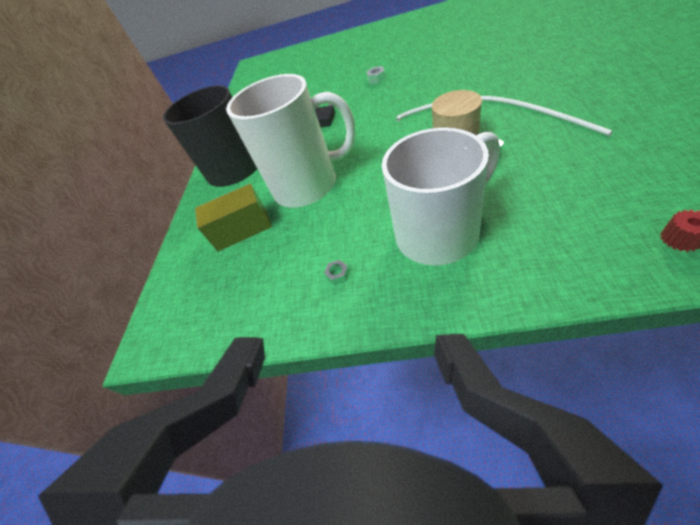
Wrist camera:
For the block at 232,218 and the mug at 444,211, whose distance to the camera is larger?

block

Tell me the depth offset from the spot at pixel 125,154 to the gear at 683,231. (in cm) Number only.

-39.9

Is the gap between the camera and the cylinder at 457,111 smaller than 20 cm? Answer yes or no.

no

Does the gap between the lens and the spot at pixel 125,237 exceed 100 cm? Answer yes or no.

no

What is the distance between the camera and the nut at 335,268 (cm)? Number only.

30.4

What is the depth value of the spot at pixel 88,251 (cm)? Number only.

52.4

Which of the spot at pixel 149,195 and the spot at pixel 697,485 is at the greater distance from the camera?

spot at pixel 697,485

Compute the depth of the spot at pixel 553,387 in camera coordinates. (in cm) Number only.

99.6

